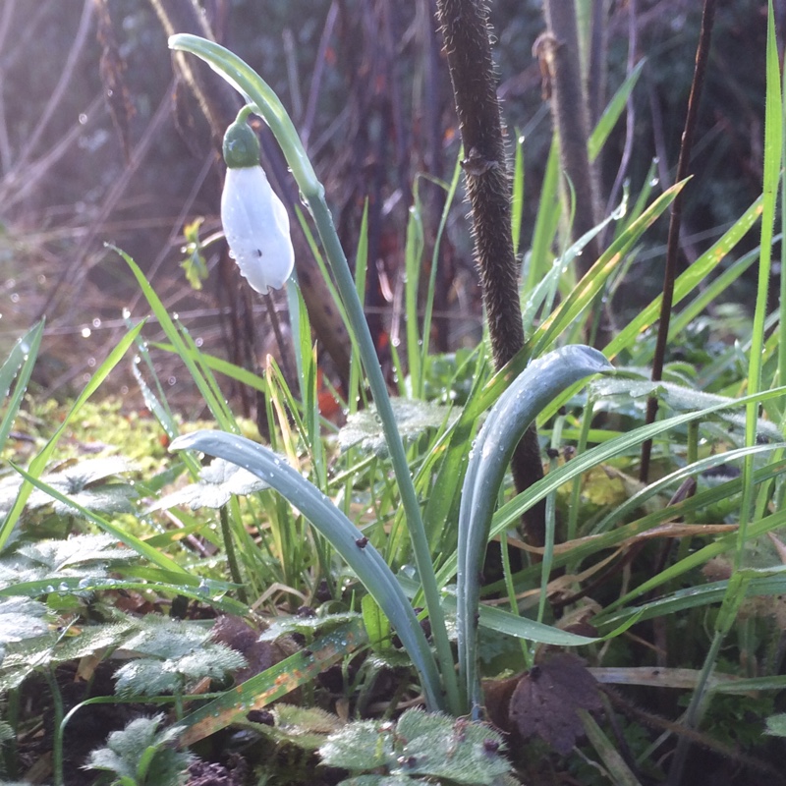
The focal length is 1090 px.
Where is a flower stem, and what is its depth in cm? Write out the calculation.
Location: (356, 318)
Endpoints: (203, 38), (459, 711)
Apparent size = √((459 - 203)² + (711 - 38)²) = 720 px
True size ≈ 12.6 cm
Depth = focal length · true size / apparent size = 1090 · 12.6 / 720 = 19.1 cm
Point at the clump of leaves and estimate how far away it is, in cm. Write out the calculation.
Location: (173, 657)
Endpoints: (115, 672), (239, 652)
Apparent size = √((239 - 115)² + (672 - 652)²) = 126 px
True size ≈ 2.3 cm
Depth = focal length · true size / apparent size = 1090 · 2.3 / 126 = 19.9 cm
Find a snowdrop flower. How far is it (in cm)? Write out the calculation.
Location: (254, 214)
Endpoints: (241, 110), (266, 293)
Apparent size = √((266 - 241)² + (293 - 110)²) = 185 px
True size ≈ 3.4 cm
Depth = focal length · true size / apparent size = 1090 · 3.4 / 185 = 20.0 cm
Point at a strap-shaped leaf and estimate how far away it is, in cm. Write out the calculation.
Location: (492, 476)
Endpoints: (466, 688), (551, 352)
Apparent size = √((551 - 466)² + (688 - 352)²) = 347 px
True size ≈ 6.3 cm
Depth = focal length · true size / apparent size = 1090 · 6.3 / 347 = 19.8 cm
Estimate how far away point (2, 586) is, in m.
0.217
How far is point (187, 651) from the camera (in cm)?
19.8
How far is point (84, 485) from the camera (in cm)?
25.1
